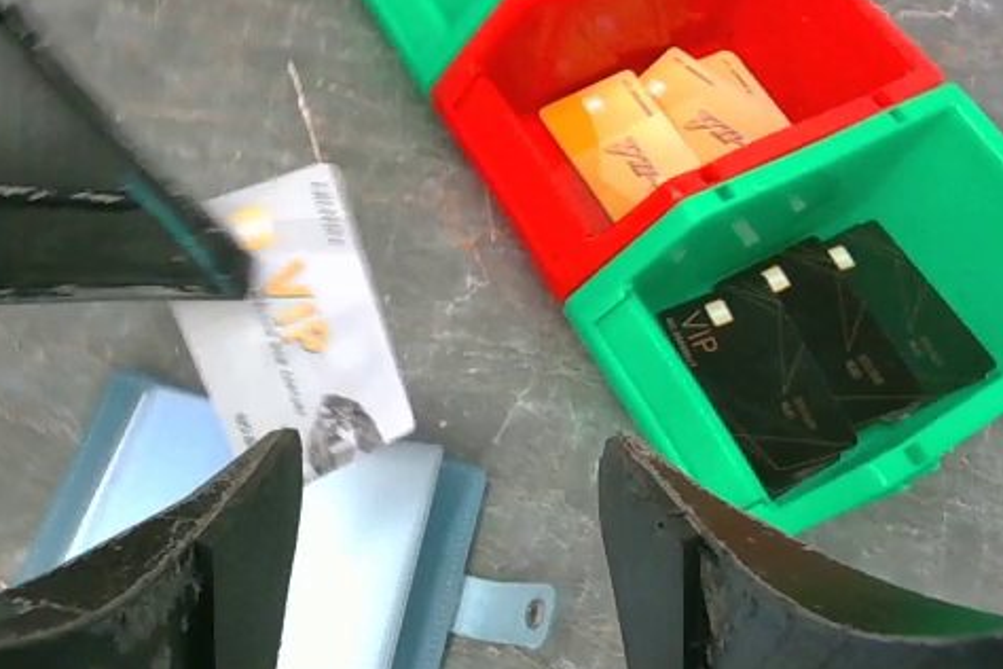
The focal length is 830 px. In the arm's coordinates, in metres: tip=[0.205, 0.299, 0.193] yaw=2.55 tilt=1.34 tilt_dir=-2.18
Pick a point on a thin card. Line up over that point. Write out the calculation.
Thin card: pixel (733, 335)
Spot straight below the gripper: (412, 599)
Error right in the image ≈ 0.139 m
Error up in the image ≈ 0.115 m
Image right, in the arm's axes = (cos(yaw), sin(yaw)) = (cos(2.55), sin(2.55)) = (-0.830, 0.558)
Image up, in the arm's axes = (-sin(yaw), cos(yaw)) = (-0.558, -0.830)
Move = error right × image right + error up × image up = 0.139 × (-0.830, 0.558) + 0.115 × (-0.558, -0.830) = (-0.180, -0.018) m
Target = tip + move = (0.205, 0.299) + (-0.180, -0.018) = (0.025, 0.281) m
Length of the move = √((-0.180)² + (-0.018)²) = 0.181 m
Already lined up (within 0.02 m)? 0.181 ≥ 0.02, so no
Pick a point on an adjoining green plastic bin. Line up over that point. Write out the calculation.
Adjoining green plastic bin: pixel (925, 170)
Spot straight below the gripper: (412, 599)
Error right in the image ≈ 0.218 m
Error up in the image ≈ 0.177 m
Image right, in the arm's axes = (cos(yaw), sin(yaw)) = (cos(2.55), sin(2.55)) = (-0.830, 0.558)
Image up, in the arm's axes = (-sin(yaw), cos(yaw)) = (-0.558, -0.830)
Move = error right × image right + error up × image up = 0.218 × (-0.830, 0.558) + 0.177 × (-0.558, -0.830) = (-0.280, -0.025) m
Target = tip + move = (0.205, 0.299) + (-0.280, -0.025) = (-0.075, 0.274) m
Length of the move = √((-0.280)² + (-0.025)²) = 0.281 m
Already lined up (within 0.02 m)? 0.281 ≥ 0.02, so no
